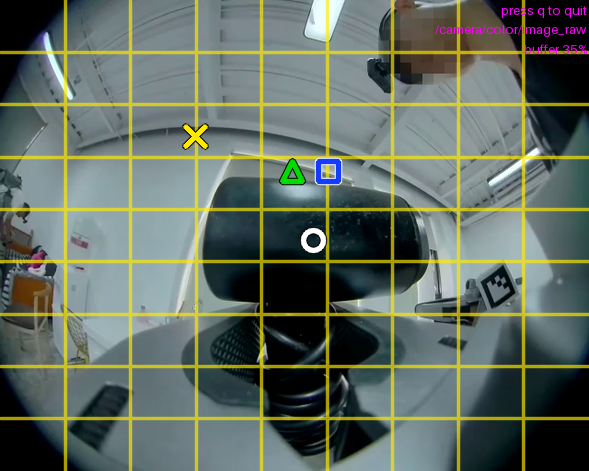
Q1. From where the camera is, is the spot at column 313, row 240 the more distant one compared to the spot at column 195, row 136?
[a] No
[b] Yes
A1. a

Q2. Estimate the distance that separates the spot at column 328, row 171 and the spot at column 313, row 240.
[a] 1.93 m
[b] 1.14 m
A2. a

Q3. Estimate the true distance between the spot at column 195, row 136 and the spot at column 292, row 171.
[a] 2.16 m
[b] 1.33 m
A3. b

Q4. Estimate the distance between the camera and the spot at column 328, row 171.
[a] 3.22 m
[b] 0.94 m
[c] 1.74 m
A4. c

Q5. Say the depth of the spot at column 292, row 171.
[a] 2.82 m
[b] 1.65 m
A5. b

